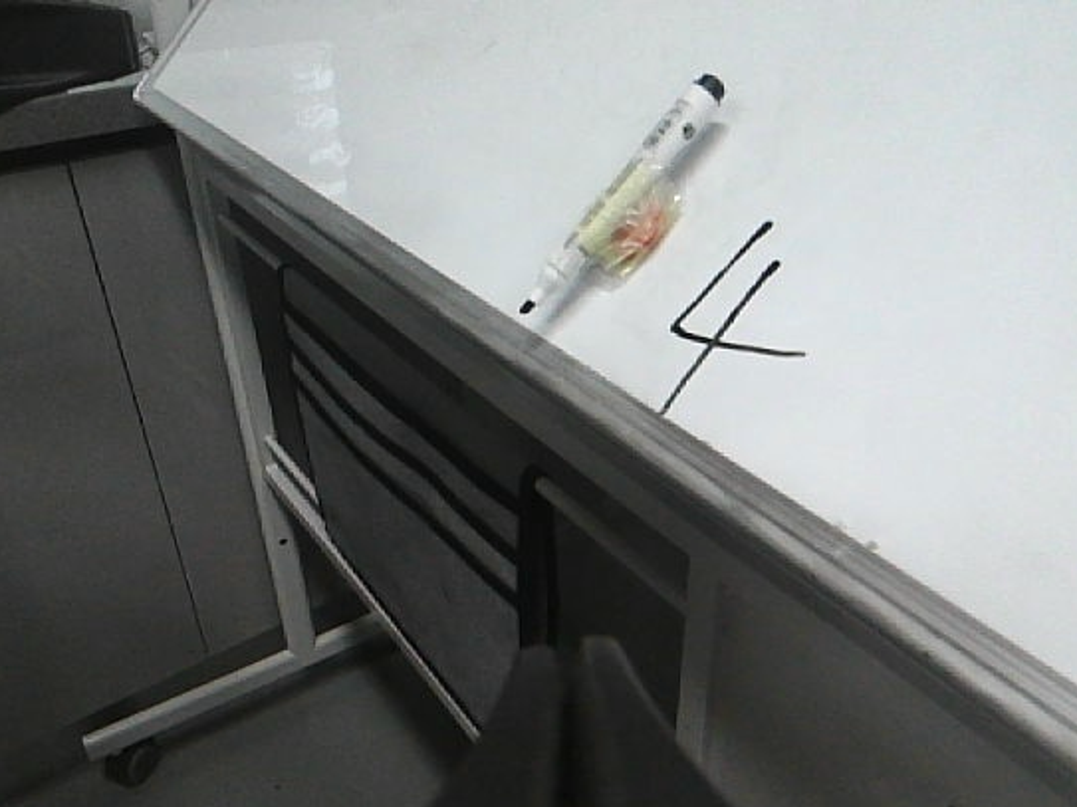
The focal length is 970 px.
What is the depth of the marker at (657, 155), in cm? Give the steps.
Actual size ≈ 12.2 cm
Edge pixels: (548, 296), (717, 78)
Size in the image = √((717 - 548)² + (296 - 78)²) = 276 px
Depth = focal length · actual size / size in the image = 970 · 12.2 / 276 = 42.9 cm
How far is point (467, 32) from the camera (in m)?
0.604
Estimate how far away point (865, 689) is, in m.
0.383
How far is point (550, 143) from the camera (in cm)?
51.0
